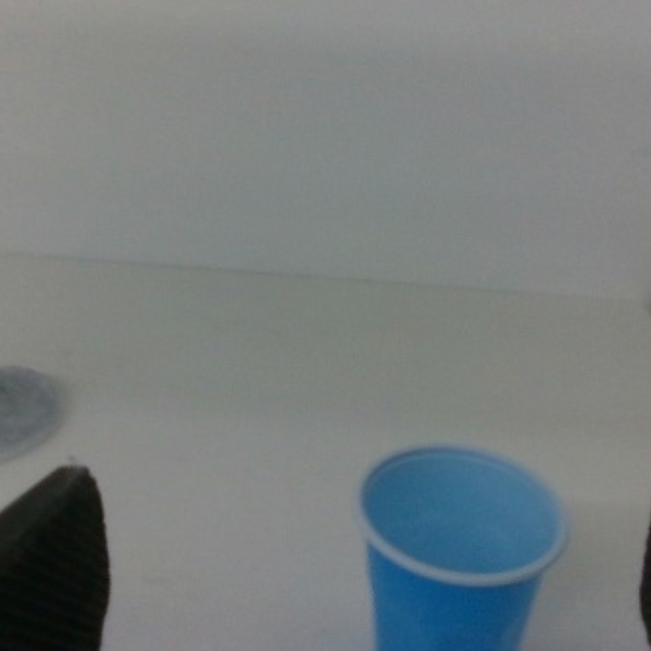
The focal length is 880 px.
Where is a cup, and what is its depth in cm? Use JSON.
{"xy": [463, 520], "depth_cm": 32.8}
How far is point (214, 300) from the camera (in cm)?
61.3
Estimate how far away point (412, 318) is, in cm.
60.4
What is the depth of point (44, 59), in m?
0.59
